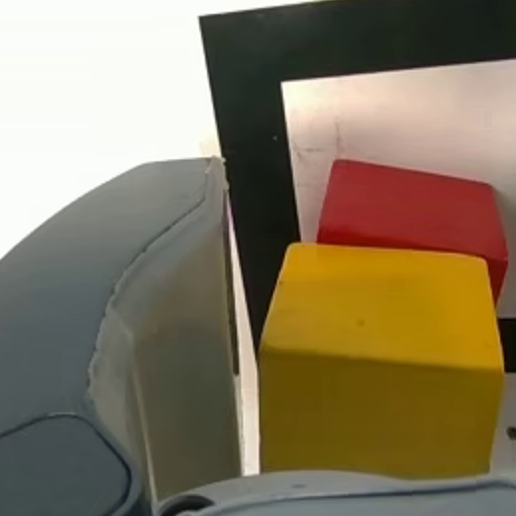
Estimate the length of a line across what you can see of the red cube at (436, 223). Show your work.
True size ~ 4.2 cm
Edges: (327, 189), (507, 246)
Size in the image = sqrt((507 - 327)**2 + (246 - 189)**2) = 189 px
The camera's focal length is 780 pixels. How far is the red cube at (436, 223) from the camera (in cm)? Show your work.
Distance from the camera = focal length * true size / size in the image = 780 * 4.2 / 189 = 17.3 cm
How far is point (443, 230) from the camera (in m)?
0.168
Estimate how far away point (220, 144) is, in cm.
20.3
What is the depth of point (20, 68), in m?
0.206
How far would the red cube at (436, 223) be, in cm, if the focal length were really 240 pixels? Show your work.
Distance from the camera = focal length * true size / size in the image = 240 * 4.2 / 189 = 5.3 cm
